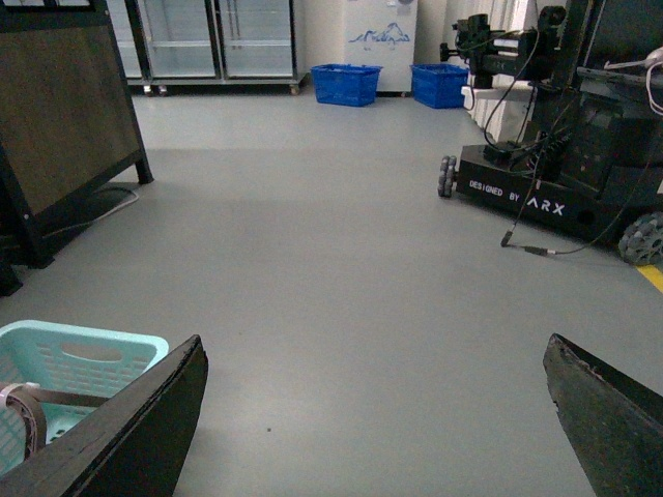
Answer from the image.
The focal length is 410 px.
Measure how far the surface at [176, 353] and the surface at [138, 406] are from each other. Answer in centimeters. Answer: Approx. 1.3 cm
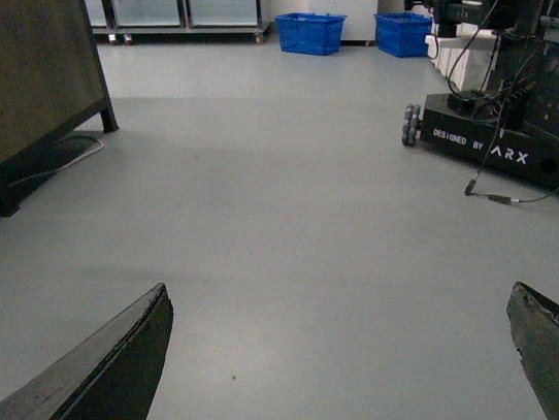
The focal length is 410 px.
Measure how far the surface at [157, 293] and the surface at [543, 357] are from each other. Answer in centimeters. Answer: Approx. 8.3 cm
